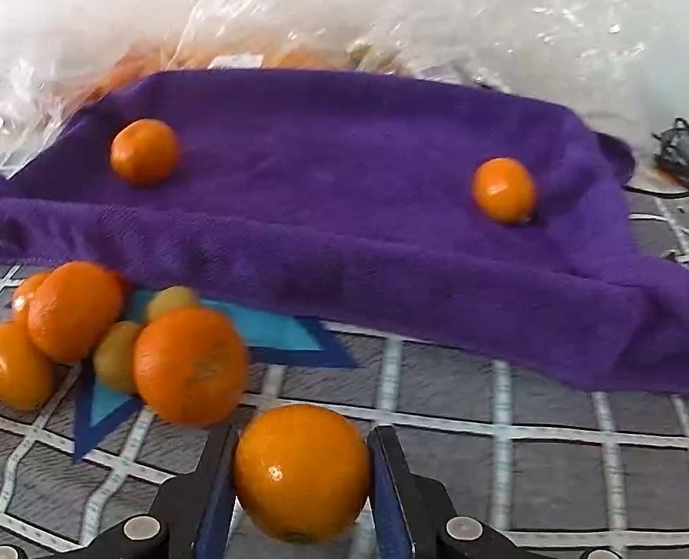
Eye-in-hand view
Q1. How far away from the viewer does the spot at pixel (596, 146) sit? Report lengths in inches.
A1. 10.2

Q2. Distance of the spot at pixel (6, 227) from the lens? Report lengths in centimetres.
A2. 20.9

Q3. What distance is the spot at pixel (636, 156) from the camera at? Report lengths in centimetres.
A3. 32.9

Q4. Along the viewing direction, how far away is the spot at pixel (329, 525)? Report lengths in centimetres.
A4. 9.4

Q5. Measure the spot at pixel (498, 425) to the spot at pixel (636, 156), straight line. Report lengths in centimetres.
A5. 29.9

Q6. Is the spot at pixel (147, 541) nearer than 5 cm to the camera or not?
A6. nope

